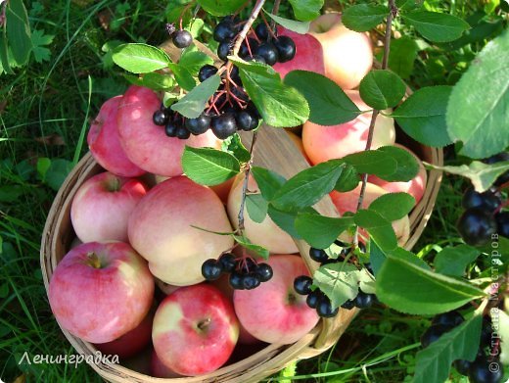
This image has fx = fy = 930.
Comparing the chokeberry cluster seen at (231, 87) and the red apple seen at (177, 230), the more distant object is the red apple.
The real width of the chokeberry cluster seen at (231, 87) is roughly 2.8 inches.
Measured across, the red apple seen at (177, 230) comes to 2.8 inches.
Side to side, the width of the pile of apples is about 11.1 inches.
